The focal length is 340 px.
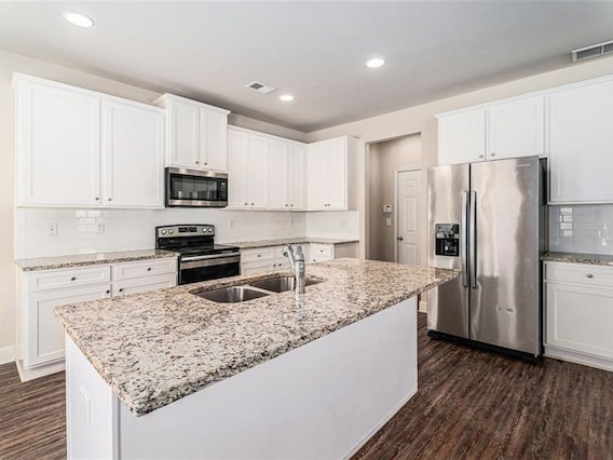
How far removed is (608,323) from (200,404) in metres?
3.26

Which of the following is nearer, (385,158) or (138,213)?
(138,213)

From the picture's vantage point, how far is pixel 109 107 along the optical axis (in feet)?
10.0

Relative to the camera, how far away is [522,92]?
3593mm

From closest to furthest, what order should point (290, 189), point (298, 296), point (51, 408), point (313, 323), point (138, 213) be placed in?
point (313, 323), point (298, 296), point (51, 408), point (138, 213), point (290, 189)

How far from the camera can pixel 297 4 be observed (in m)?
2.24

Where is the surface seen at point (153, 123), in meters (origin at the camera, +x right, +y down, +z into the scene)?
(-1.55, -1.08, 3.38)

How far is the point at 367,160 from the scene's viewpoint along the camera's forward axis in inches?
201

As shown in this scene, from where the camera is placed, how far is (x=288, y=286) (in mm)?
2265

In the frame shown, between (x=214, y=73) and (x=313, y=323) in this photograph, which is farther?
(x=214, y=73)

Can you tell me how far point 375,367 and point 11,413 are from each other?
2354 mm

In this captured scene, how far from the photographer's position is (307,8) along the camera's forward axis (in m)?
2.27

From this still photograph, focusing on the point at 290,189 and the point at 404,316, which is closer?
the point at 404,316

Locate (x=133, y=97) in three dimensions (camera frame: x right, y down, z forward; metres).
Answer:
(-1.87, -1.42, 3.58)

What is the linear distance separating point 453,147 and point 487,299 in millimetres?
1591

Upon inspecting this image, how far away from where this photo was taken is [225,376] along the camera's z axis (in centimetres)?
92

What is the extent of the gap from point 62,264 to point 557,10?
403cm

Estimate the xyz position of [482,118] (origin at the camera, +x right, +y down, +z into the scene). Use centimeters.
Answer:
(176, -112, 348)

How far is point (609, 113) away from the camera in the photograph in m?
2.92

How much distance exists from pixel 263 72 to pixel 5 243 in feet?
9.07

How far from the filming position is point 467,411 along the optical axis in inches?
89.3

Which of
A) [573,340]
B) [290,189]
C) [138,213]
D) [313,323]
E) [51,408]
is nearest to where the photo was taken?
[313,323]

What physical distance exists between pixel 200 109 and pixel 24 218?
6.49 ft
